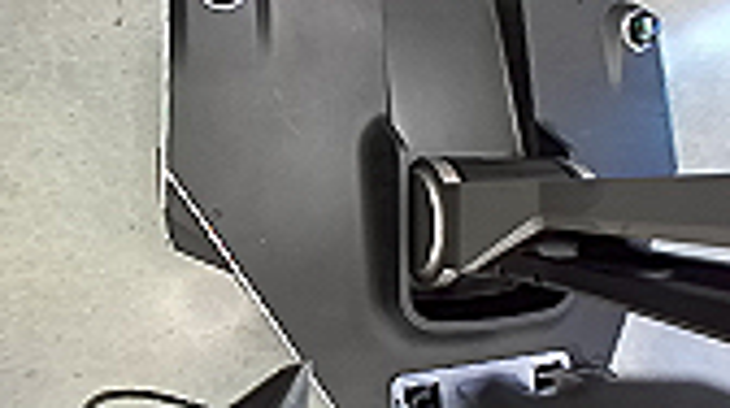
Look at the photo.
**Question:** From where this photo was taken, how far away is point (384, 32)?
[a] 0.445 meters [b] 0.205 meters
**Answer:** a

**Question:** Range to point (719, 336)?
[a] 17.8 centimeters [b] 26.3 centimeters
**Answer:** a

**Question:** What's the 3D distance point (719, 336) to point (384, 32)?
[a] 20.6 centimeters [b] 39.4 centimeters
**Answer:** b

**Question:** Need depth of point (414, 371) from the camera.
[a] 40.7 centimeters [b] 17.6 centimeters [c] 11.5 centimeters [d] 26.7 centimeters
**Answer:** a

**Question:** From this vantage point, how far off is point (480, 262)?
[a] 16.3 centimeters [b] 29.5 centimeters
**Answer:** b

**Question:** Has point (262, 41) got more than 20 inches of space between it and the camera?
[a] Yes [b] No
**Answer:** b

